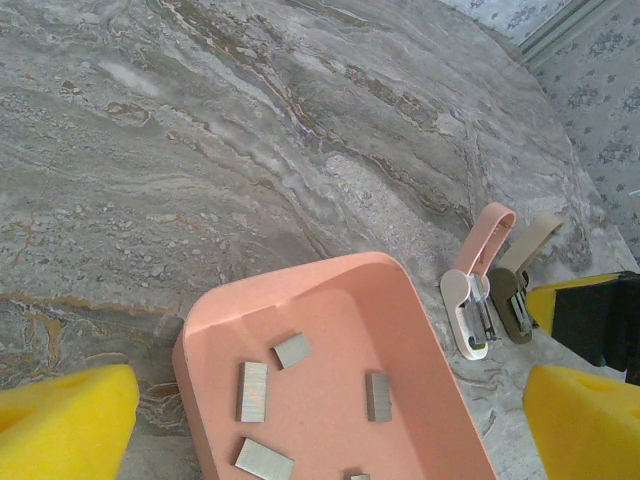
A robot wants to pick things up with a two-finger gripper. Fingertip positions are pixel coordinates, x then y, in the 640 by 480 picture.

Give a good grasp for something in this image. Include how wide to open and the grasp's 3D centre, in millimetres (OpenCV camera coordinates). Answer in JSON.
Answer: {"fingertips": [[439, 289], [493, 291]], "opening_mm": 67, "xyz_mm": [108, 37, 296]}

